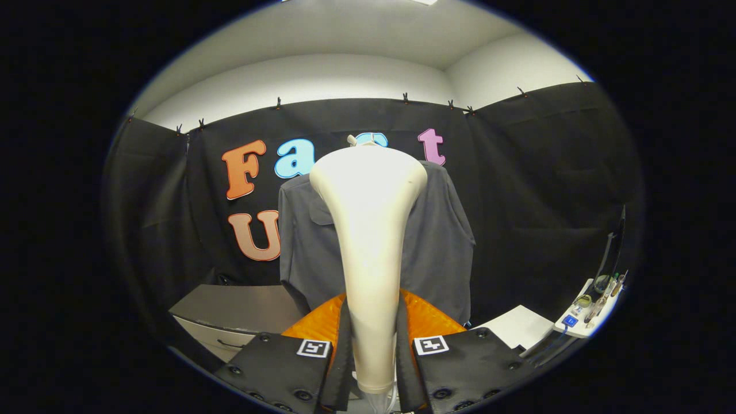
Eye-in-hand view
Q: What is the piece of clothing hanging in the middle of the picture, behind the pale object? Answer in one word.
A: Shirt
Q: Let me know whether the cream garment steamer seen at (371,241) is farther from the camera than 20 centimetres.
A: Nope.
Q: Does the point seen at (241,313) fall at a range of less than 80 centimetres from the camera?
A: Yep.
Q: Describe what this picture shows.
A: A gripper with orange and black fingers holds a cream-coloured tool in front of hanging clothing, with colourful letters on a black curtain behind.
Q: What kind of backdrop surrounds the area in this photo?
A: The area is surrounded by black cloth curtains, with pale walls above them.
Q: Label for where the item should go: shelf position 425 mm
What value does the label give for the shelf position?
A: The label gives a shelf position of 425 mm.
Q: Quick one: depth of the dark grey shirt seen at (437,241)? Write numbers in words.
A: Thirty-nine centimetres.
